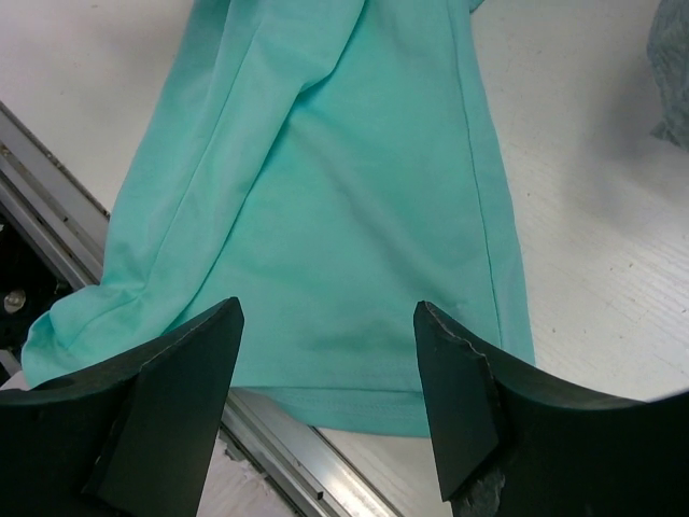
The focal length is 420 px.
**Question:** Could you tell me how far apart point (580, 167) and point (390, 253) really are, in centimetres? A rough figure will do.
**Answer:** Best guess: 13 centimetres.

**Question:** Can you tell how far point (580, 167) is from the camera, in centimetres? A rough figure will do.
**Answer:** 27 centimetres from the camera.

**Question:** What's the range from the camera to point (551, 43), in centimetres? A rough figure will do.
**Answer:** Somewhere near 30 centimetres.

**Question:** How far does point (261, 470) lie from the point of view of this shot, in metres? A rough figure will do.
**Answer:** Point (261, 470) sits about 0.26 metres away.

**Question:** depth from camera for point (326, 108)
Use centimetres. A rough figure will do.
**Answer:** Estimated at 32 centimetres.

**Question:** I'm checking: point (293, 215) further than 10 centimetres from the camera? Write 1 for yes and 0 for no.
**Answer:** 1

